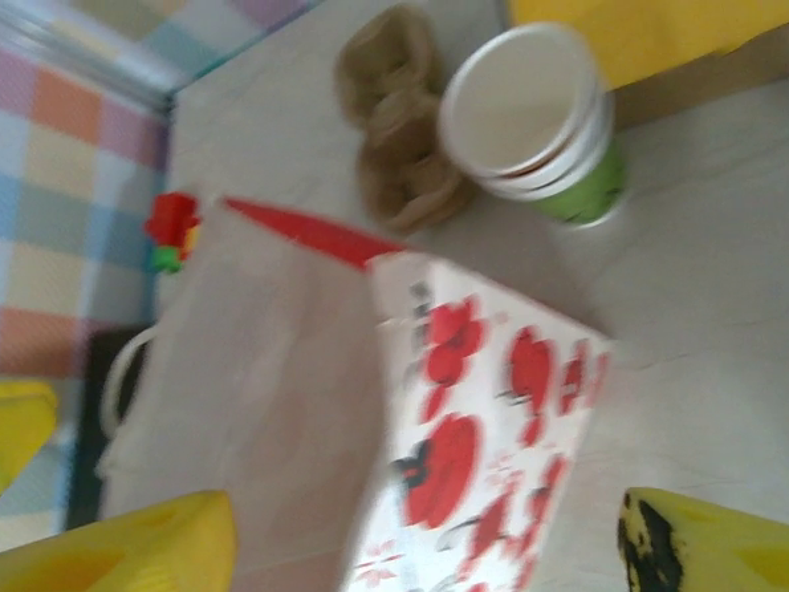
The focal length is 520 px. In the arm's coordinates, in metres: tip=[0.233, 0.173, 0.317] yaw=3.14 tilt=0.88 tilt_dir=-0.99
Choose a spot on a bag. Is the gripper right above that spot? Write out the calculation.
Bag: pixel (489, 440)
Going straight down, the gripper lands at: (685, 463)
Offset right in the picture ≈ -0.063 m
Offset up in the picture ≈ 0.016 m
Picture right, in the arm's axes = (cos(yaw), sin(yaw)) = (cos(3.14), sin(3.14)) = (-1.000, 0.002)
Picture up, in the arm's axes = (-sin(yaw), cos(yaw)) = (-0.002, -1.000)
Move = offset right · picture right + offset up · picture up = -0.063 · (-1.000, 0.002) + 0.016 · (-0.002, -1.000) = (0.063, -0.016) m
Target = tip + move = (0.233, 0.173) + (0.063, -0.016) = (0.296, 0.157) m
Length of the move = √(0.063² + (-0.016)²) = 0.065 m
Lined up (within 0.02 m)? 0.065 ≥ 0.02, so no
